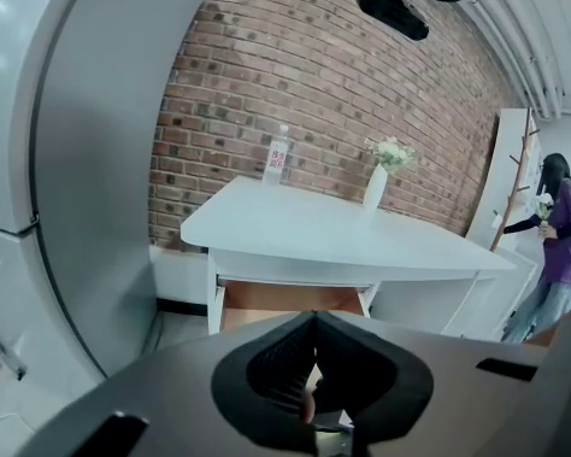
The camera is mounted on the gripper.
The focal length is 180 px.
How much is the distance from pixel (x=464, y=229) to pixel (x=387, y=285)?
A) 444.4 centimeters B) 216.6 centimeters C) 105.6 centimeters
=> C
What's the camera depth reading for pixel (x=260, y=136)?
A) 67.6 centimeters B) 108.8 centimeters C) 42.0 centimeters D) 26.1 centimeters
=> A
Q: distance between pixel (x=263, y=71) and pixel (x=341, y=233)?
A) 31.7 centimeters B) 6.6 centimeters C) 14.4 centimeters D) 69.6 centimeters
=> D
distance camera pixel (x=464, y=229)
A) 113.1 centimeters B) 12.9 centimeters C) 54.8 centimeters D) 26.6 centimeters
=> A
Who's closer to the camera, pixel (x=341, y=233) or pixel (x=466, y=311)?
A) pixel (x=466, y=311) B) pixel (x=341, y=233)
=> B
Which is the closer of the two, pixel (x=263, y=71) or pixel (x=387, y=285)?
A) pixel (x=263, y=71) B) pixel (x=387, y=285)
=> A
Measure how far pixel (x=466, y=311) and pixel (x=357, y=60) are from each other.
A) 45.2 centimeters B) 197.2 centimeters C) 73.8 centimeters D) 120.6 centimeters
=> D
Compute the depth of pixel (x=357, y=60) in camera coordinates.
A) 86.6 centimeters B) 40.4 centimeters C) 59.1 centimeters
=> C
